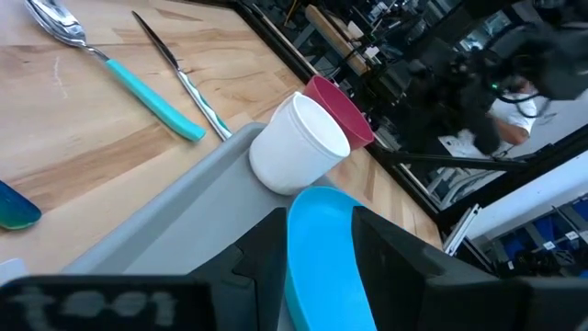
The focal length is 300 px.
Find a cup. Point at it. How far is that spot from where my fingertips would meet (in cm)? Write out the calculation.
Where the fingertips would meet: pixel (323, 220), depth ~ 11.0 cm
Cup: pixel (300, 145), depth ~ 29.4 cm
Forward = object depth - fingertip depth = 29.4 - 11.0 = 18.4 cm
Right of the fingertips ~ -0.5 cm
Down from the fingertips ~ -4.1 cm
Straight-line distance = sqrt(forward**2 + right**2 + down**2) = sqrt(18.4**2 + (-0.5)**2 + (-4.1)**2) = 18.9 cm
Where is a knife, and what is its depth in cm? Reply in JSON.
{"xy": [219, 127], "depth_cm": 34.0}
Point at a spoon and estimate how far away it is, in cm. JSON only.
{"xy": [51, 15], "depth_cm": 25.2}
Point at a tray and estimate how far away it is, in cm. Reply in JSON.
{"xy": [203, 212], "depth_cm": 25.6}
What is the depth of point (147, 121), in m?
0.277
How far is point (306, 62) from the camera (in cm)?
75.3
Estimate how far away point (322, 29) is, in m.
1.754
